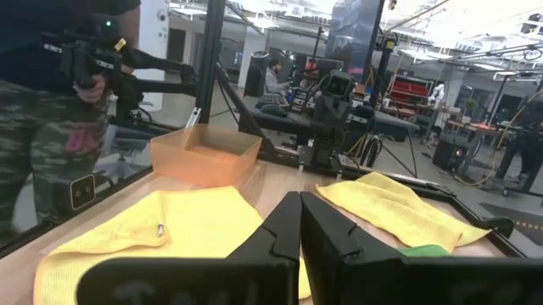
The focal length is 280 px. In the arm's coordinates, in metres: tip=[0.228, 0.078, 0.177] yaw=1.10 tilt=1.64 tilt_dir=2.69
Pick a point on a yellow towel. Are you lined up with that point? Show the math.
Yellow towel: at (209, 220)
Where the gripper would land if lowered straight down: below the picture
Error right in the picture ≈ -0.068 m
Error up in the picture ≈ 0.290 m
Picture right, in the arm's axes = (cos(yaw), sin(yaw)) = (cos(1.10), sin(1.10)) = (0.454, 0.891)
Picture up, in the arm's axes = (-sin(yaw), cos(yaw)) = (-0.891, 0.454)
Move = error right · picture right + error up · picture up = -0.068 · (0.454, 0.891) + 0.290 · (-0.891, 0.454) = (-0.289, 0.071) m
New position = tip + move = (0.228, 0.078) + (-0.289, 0.071) = (-0.061, 0.149) m
Length of the move = √((-0.289)² + 0.071²) = 0.298 m
Lined up (within 0.02 m)? 0.298 ≥ 0.02, so no
